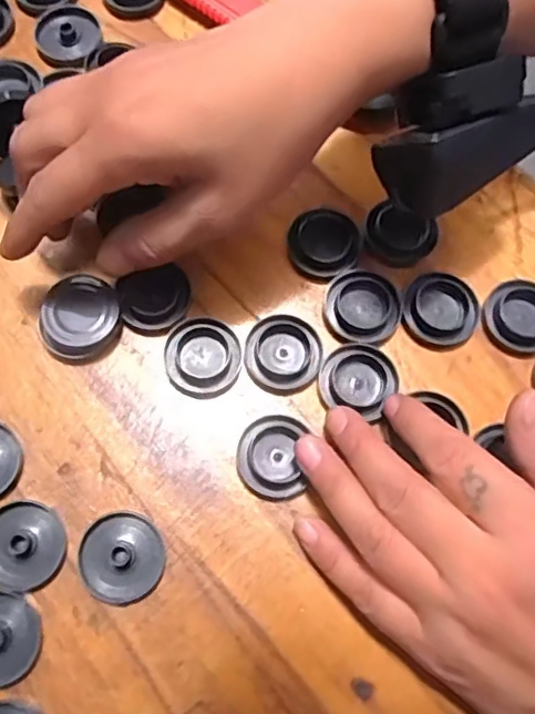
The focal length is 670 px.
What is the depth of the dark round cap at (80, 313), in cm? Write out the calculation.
Edge pixels: (79, 274), (79, 363)
Physical span ≈ 3.8 cm
Span in the image = 363 - 274 = 89 px
Depth = focal length · physical span / span in the image = 670 · 3.8 / 89 = 28.6 cm
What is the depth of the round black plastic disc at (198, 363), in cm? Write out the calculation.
Edge pixels: (203, 318), (203, 399)
Physical span ≈ 3.4 cm
Span in the image = 399 - 318 = 81 px
Depth = focal length · physical span / span in the image = 670 · 3.4 / 81 = 28.1 cm
